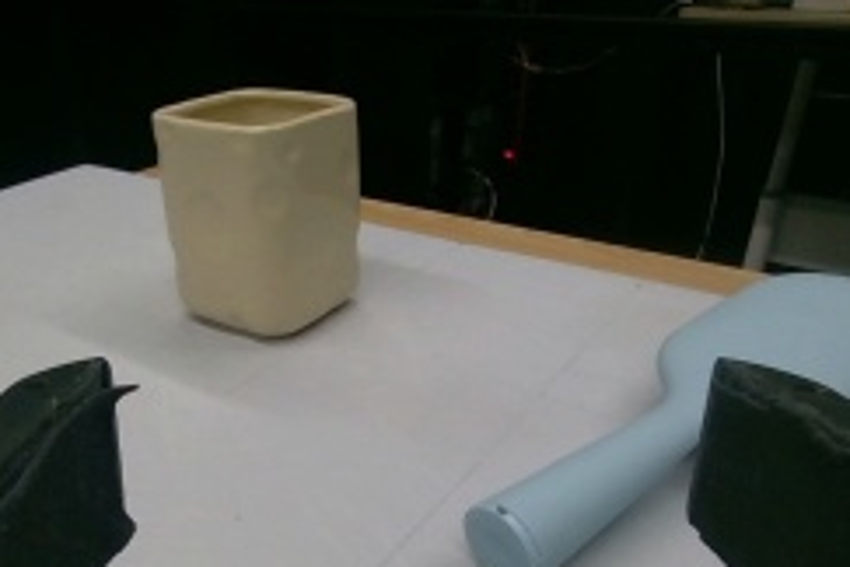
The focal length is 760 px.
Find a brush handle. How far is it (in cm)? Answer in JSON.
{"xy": [540, 519], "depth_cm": 22.5}
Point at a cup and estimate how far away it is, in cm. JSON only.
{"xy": [257, 145], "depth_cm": 33.2}
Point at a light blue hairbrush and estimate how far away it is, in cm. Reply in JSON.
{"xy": [823, 327], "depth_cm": 29.1}
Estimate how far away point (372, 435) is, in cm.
31.4
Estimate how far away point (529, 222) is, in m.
1.913
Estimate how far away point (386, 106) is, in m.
1.781
